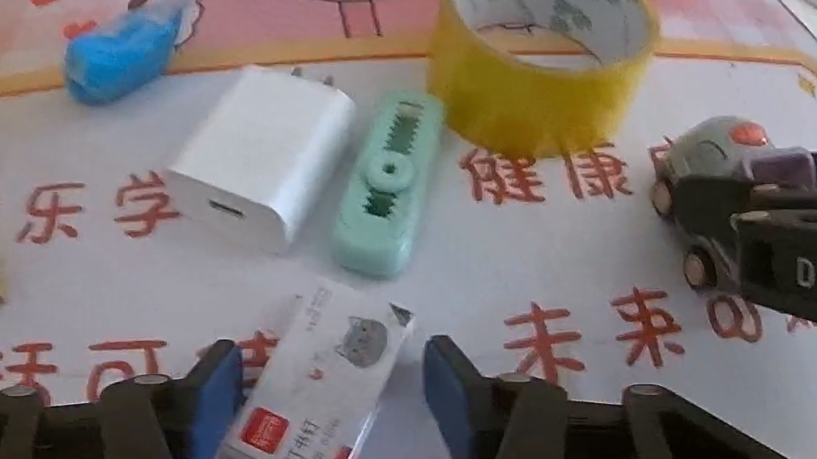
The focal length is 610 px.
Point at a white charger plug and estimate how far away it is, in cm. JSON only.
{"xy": [263, 159], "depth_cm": 17.8}
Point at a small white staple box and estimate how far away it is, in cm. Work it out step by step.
Location: (320, 397)
Edge pixels: (268, 362), (377, 410)
Apparent size = sqrt((377 - 268)^2 + (410 - 362)^2) = 119 px
Actual size: about 3.1 cm
Distance from the camera = focal length * actual size / apparent size = 610 * 3.1 / 119 = 15.9 cm
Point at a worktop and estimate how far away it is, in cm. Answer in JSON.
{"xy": [579, 296], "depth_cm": 17.9}
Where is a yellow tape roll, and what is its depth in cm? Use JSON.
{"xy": [542, 45], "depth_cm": 24.8}
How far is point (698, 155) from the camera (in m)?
0.171
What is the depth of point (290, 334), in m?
0.157
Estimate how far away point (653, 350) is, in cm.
16.7
